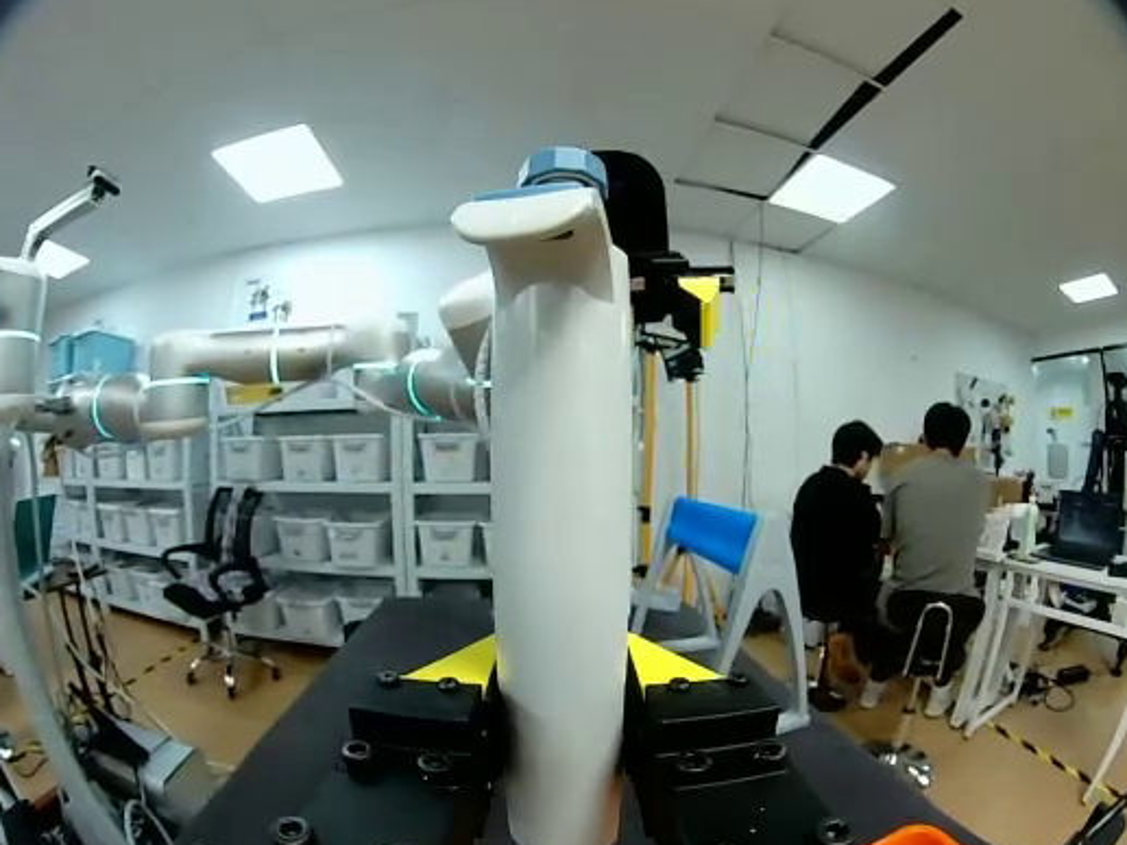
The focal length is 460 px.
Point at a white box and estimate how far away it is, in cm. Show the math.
Location: (450, 454)
Edges: (421, 457), (476, 457)
Span in pixels = 476 - 421 = 55 px
Physical span ≈ 26.6 cm
Distance = focal length × physical span / span in pixels = 460 × 26.6 / 55 = 222.5 cm
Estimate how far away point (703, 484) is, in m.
2.804
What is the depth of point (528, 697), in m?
0.071
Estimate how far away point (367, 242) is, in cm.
256.1
